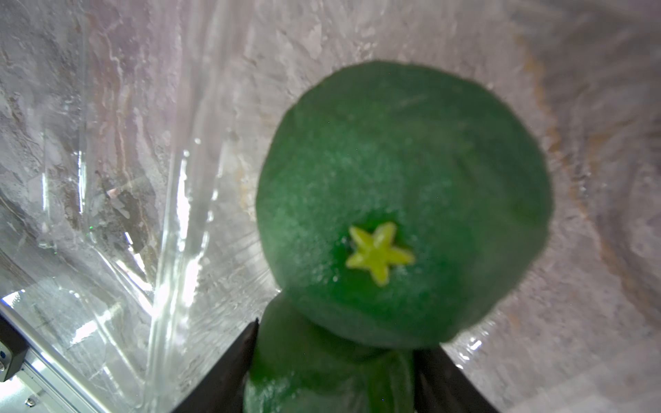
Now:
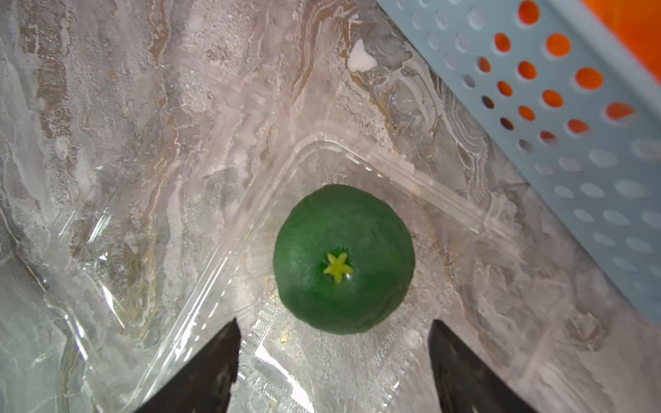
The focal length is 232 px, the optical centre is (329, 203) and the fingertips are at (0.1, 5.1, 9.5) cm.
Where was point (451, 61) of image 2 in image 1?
out of view
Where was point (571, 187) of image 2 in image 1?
out of view
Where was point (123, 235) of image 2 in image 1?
[108, 199]
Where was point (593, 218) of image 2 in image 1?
out of view
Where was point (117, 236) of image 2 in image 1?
[103, 201]
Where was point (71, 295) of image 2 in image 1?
[91, 267]
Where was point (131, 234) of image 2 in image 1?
[115, 197]
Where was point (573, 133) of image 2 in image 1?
out of view
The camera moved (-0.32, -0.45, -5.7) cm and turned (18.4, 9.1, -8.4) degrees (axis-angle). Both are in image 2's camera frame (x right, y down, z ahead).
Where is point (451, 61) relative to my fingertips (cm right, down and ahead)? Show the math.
In image 1: out of view, so can't triangulate
Depth by eye ~ 13.1 cm
Right of the camera ~ 6.9 cm
Down from the camera ~ -7.5 cm
Offset = (right, down, depth) - fingertips = (6.9, -7.5, 13.1) - (0.1, 5.1, 9.5) = (6.8, -12.6, 3.6) cm
Between the fingers? no
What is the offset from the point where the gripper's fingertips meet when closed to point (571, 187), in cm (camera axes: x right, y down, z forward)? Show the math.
In image 1: out of view, so can't triangulate
Depth by eye ~ 11.5 cm
Right of the camera = (x - centre x) * depth / focal length = (571 - 329) * 11.5 / 232 = 12.0 cm
Down from the camera = (y - centre y) * depth / focal length = (187 - 203) * 11.5 / 232 = -0.8 cm
Offset = (right, down, depth) - fingertips = (12.0, -0.8, 11.5) - (0.1, 5.1, 9.5) = (11.9, -5.9, 2.0) cm
Between the fingers? no
